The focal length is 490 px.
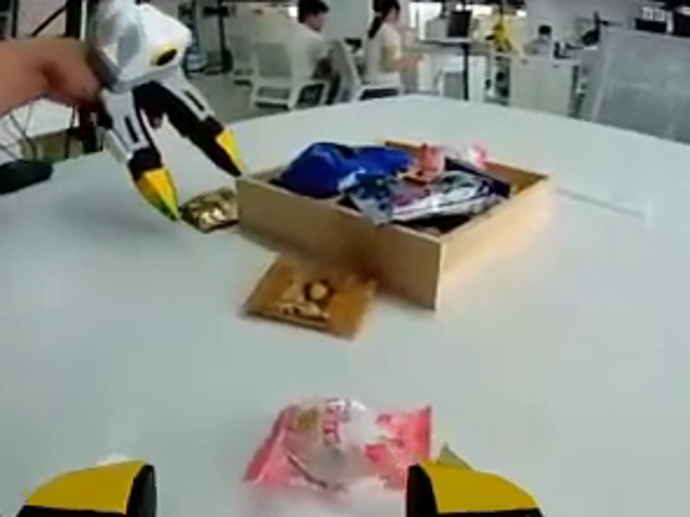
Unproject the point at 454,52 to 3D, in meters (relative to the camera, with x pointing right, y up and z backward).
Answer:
(0.906, 1.610, -3.595)

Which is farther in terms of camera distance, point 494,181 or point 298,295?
point 494,181

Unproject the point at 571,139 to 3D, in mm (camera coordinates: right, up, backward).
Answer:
(416, 209, -807)

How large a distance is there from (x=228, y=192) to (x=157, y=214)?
7.3cm

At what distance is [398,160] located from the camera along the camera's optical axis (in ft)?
1.30

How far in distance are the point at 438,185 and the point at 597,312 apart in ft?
0.49

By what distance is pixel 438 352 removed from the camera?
0.26 m

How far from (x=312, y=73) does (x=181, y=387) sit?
3.55 m

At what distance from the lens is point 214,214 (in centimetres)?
43.4

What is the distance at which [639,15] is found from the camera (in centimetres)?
463.9

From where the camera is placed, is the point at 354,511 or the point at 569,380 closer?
the point at 354,511

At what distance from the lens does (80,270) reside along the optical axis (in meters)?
0.34

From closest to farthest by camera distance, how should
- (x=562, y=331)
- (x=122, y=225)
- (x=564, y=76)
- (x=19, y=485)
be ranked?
(x=19, y=485) < (x=562, y=331) < (x=122, y=225) < (x=564, y=76)

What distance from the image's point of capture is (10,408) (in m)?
0.20

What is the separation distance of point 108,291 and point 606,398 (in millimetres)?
319

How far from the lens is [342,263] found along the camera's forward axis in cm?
34.3

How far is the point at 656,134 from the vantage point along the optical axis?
1092 millimetres

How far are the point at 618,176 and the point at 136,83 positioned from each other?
1.960 ft

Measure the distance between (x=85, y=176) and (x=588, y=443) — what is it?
0.65 metres

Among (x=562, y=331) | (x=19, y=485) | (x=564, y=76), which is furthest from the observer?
(x=564, y=76)

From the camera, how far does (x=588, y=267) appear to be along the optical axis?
0.35 meters

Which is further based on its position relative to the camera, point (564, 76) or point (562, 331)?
point (564, 76)

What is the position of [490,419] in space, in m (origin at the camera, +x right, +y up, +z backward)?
(0.068, -0.074, -0.212)
